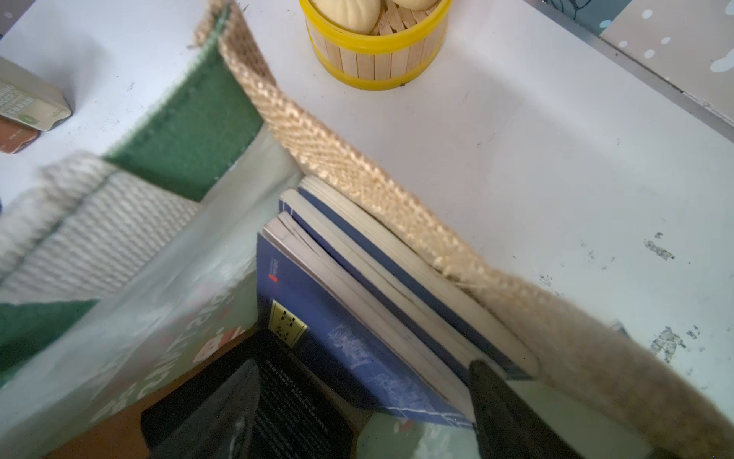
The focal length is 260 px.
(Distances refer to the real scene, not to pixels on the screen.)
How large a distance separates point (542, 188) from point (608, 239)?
0.083m

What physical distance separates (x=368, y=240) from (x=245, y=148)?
6.0 centimetres

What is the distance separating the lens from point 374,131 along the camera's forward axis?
0.298 m

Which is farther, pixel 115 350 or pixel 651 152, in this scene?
pixel 651 152

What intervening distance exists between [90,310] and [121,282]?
11 millimetres

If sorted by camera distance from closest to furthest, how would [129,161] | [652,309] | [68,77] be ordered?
[129,161], [652,309], [68,77]

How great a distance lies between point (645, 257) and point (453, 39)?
308mm

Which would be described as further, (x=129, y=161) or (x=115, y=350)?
(x=115, y=350)

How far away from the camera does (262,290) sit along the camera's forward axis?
0.597 feet

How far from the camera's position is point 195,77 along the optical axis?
61 mm

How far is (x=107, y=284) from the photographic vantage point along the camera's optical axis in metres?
0.074

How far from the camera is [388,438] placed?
20.2 cm

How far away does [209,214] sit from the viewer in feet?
0.307

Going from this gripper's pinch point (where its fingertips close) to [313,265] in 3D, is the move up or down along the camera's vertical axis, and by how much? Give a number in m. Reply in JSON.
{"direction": "up", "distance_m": 0.034}

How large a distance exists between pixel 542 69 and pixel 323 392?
0.412 m

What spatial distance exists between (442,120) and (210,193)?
274mm

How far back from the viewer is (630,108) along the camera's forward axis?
29.0cm

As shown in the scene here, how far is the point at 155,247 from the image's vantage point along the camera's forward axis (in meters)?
0.082

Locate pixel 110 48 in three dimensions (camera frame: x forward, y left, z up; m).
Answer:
(0.324, 0.322, 0.210)

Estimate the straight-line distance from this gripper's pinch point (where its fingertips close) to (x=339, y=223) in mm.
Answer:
60

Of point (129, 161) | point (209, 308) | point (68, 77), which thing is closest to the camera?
point (129, 161)

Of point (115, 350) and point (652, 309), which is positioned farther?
point (652, 309)

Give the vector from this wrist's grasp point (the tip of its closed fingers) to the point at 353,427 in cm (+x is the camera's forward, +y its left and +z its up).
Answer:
(16.0, 1.2, -13.5)

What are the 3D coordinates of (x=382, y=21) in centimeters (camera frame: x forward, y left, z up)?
(27.8, -1.9, 20.7)

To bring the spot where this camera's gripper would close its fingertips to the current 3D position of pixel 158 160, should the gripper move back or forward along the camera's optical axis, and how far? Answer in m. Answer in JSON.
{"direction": "back", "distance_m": 0.030}

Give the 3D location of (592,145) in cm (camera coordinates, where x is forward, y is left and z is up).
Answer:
(28.6, -25.4, 8.5)

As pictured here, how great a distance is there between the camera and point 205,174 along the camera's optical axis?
3.11 inches
